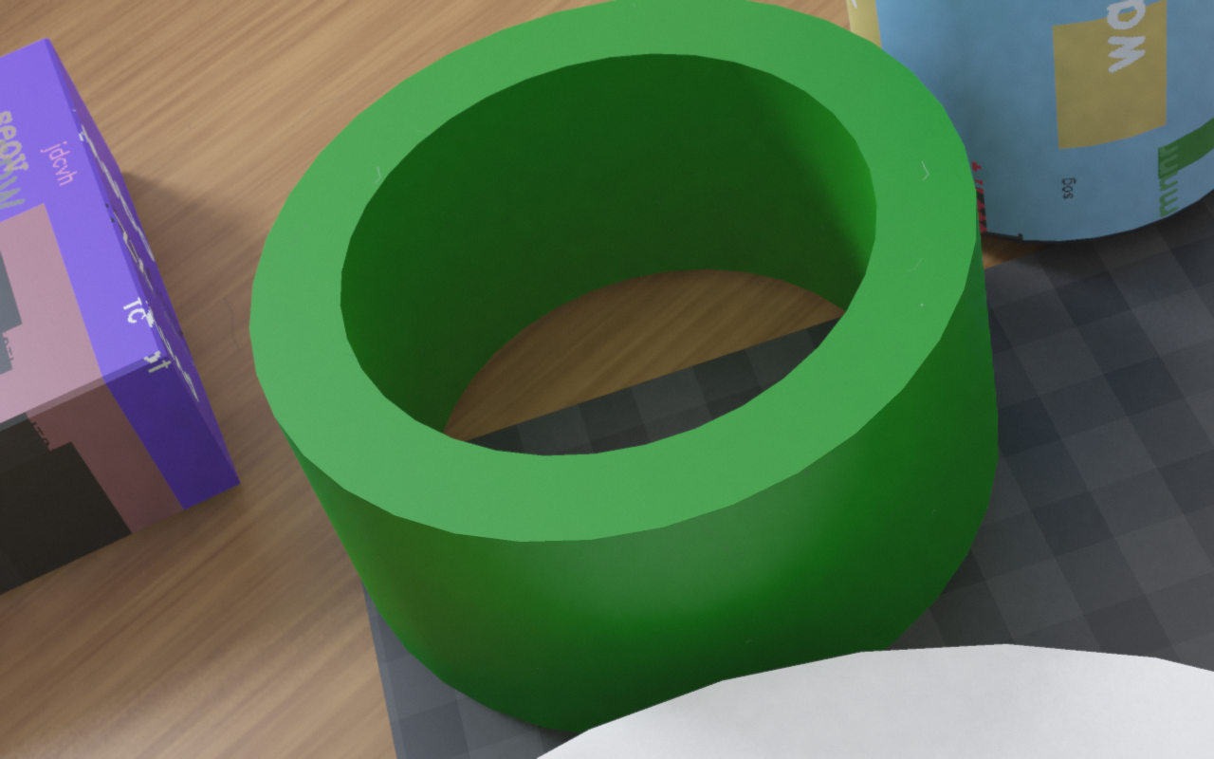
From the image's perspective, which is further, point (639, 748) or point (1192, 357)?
point (1192, 357)

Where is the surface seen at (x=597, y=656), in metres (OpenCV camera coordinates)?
(-0.001, 0.037, 0.265)

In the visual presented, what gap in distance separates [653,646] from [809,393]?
0.132ft

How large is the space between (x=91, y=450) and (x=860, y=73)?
0.131m

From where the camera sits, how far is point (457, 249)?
31.5cm

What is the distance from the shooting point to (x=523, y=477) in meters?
0.253

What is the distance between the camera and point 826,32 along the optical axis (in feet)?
0.968

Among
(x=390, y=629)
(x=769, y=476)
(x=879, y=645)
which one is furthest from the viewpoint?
(x=390, y=629)

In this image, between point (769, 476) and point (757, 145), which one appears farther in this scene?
point (757, 145)

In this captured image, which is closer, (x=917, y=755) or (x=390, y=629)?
(x=917, y=755)

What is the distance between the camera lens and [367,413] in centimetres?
26.5

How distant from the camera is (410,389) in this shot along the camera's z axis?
0.311 meters

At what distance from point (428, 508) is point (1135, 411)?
0.369ft

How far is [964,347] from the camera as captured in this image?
264 mm

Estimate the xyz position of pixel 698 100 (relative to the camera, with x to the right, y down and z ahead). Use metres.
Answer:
(0.014, -0.043, 0.305)

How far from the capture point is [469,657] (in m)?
0.278

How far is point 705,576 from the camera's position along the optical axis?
0.828 ft

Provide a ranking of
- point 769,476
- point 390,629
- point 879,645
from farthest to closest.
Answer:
point 390,629 → point 879,645 → point 769,476

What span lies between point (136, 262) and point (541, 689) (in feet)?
0.343

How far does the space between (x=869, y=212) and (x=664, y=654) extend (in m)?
0.071

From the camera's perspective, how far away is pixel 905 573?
0.900ft

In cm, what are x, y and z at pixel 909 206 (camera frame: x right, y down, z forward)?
(4.1, -2.3, 26.9)
